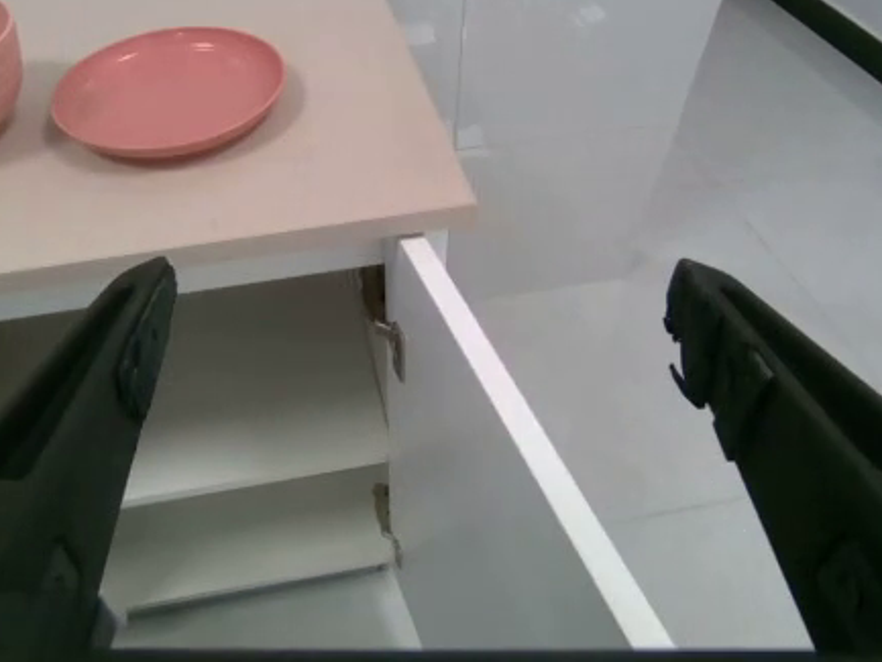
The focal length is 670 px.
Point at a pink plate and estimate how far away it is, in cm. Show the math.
Location: (168, 90)
Endpoints: (51, 117), (286, 74)
Apparent span = sqrt((286 - 51)^2 + (117 - 74)^2) = 239 px
Physical span ≈ 16.8 cm
Distance = focal length * physical span / apparent span = 670 * 16.8 / 239 = 47.1 cm
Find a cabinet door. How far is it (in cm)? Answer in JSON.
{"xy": [518, 461], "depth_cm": 34.4}
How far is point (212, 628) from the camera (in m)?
0.98
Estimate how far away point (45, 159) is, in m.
0.46
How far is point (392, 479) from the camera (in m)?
0.72
